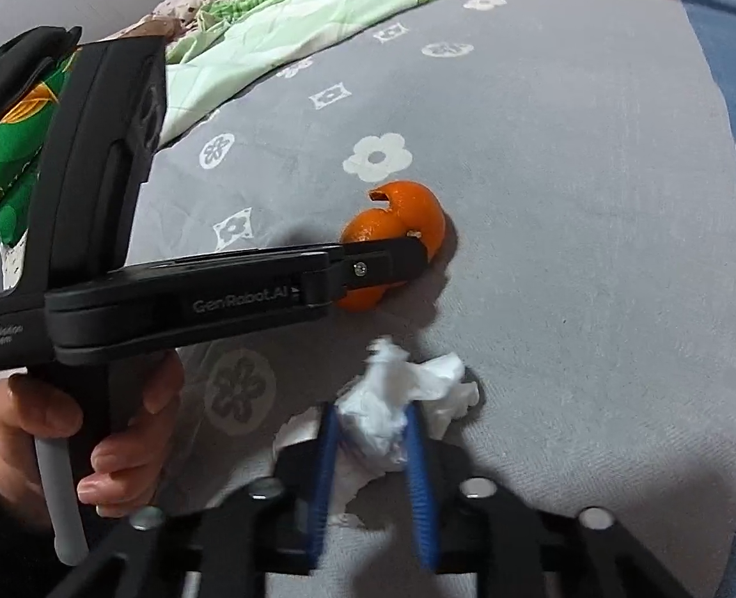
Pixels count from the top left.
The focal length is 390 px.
Report the depth value at the spot at pixel x=621, y=150. Report lengths in cm. Round it. Answer in JSON.
Answer:
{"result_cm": 17}
Guess how far the spot at pixel x=520, y=18 is from the lens. Report lengths in cm. Round it. Answer in JSON.
Answer:
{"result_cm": 29}
How much distance separates the camera from the spot at pixel x=479, y=360 (cm)? Round it. Answer in JSON.
Answer:
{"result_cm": 15}
Camera-to-spot at pixel x=536, y=245 range (cm)? Round it. Answer in JSON.
Answer:
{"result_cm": 17}
